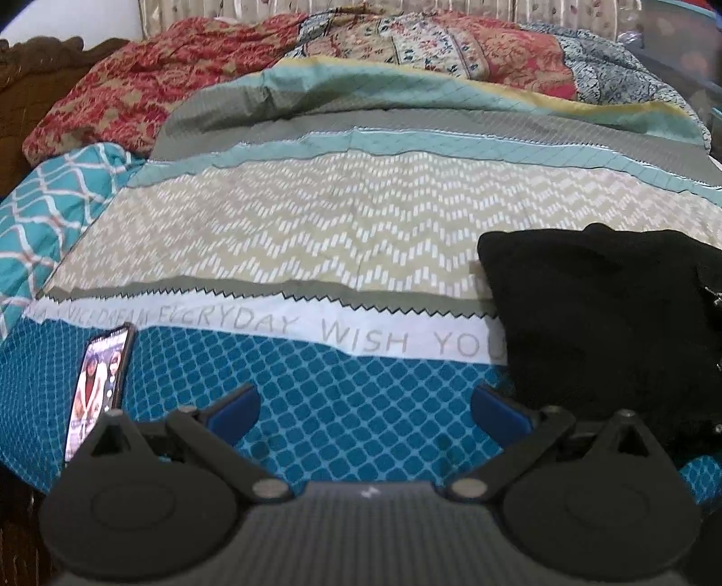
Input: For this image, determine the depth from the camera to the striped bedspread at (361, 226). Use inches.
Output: 12.6
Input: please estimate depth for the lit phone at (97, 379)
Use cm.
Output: 21.8
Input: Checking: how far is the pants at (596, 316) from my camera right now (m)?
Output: 0.180
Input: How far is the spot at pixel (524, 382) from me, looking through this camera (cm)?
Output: 18.0
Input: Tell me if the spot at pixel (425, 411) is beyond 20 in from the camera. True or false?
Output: false
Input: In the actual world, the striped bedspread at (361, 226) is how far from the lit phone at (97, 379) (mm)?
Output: 289
